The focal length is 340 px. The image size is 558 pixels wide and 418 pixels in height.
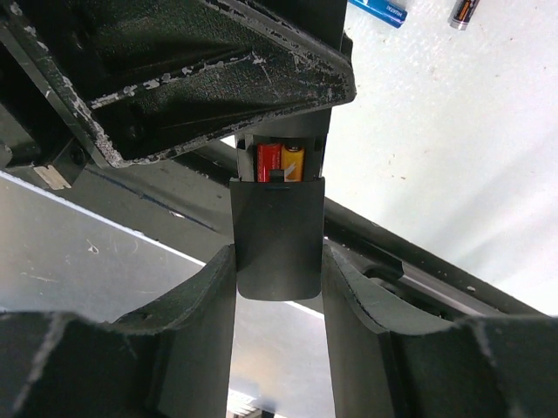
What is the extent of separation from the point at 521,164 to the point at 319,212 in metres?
0.22

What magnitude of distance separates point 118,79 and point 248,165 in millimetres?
54

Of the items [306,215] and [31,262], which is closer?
[306,215]

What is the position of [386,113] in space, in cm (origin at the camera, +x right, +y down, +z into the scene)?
(7.8, -7.4, 25.6)

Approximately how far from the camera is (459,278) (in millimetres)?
380

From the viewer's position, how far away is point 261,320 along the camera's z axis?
18.74 inches

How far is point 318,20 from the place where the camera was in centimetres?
10.0

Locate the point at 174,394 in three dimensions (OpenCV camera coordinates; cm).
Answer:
(-2.0, 3.4, 6.4)

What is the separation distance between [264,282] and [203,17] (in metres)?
0.10

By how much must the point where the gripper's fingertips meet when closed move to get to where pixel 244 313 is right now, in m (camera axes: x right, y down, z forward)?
(-0.051, 0.123, 0.319)

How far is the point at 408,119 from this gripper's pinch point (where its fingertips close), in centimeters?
16.8

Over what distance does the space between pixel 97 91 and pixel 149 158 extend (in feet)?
0.08

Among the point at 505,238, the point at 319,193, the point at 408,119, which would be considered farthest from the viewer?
the point at 505,238

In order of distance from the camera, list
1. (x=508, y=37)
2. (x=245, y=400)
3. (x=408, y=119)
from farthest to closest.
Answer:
(x=245, y=400) > (x=408, y=119) > (x=508, y=37)

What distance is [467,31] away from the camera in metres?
0.21

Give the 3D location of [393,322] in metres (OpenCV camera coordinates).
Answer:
(0.021, 0.022, 0.066)

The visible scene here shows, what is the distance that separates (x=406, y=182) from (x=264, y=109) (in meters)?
0.21

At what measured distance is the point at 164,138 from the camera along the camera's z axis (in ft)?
0.36

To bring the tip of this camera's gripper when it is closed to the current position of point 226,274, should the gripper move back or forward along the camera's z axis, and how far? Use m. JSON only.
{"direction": "back", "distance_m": 0.045}

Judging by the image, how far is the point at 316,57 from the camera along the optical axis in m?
0.10

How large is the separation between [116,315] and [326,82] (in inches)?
21.30

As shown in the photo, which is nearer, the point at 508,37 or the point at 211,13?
the point at 211,13

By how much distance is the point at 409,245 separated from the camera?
35.2 centimetres

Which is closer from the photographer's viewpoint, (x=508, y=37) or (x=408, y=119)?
(x=508, y=37)

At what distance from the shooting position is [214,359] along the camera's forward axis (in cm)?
8.6

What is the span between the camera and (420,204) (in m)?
0.31

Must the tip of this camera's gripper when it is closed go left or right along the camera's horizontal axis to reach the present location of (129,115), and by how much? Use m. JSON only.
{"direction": "left", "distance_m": 0.047}
